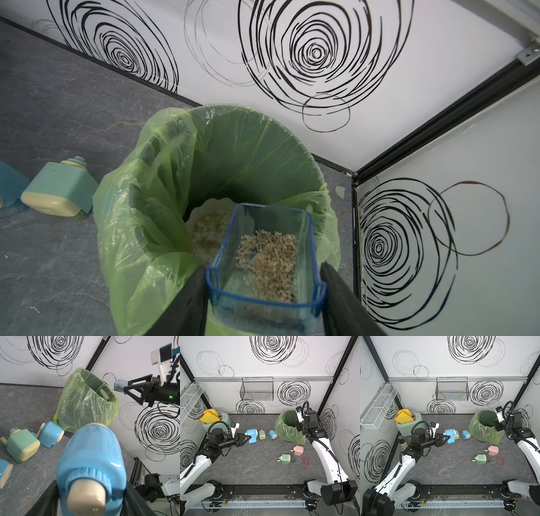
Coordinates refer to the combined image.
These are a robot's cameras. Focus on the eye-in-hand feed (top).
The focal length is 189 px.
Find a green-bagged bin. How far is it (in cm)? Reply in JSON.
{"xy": [242, 122], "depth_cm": 24.7}
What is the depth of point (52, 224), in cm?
32.1
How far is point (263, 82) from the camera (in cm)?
47.1
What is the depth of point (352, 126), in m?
0.50
